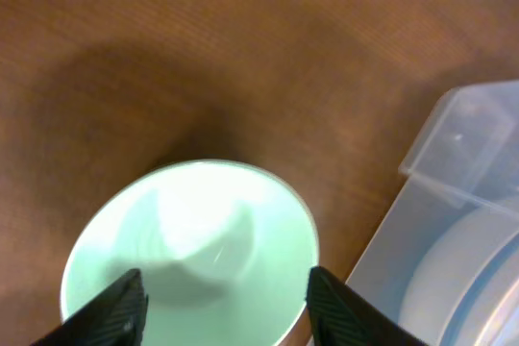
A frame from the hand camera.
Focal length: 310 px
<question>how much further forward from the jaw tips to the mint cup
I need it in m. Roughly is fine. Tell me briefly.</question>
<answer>0.08 m in the pointing direction.</answer>
